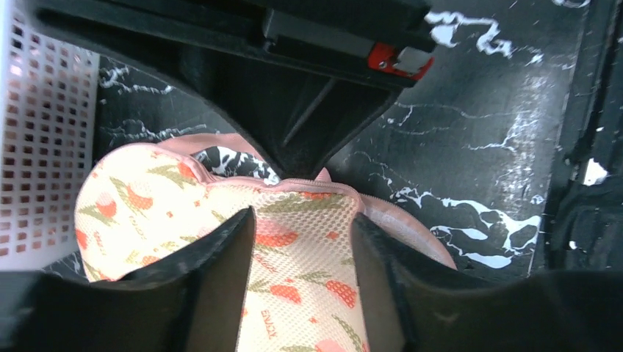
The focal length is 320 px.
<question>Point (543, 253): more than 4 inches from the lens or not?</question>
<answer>yes</answer>
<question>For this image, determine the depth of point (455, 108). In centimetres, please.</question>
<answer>21.6 centimetres.</answer>
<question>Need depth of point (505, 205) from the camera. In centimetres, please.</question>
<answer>Roughly 20.4 centimetres from the viewpoint.</answer>
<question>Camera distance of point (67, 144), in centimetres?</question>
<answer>The camera is 30.3 centimetres from point (67, 144).</answer>
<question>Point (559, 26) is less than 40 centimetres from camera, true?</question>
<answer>yes</answer>
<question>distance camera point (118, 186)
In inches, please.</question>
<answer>It's roughly 9.2 inches from the lens.</answer>
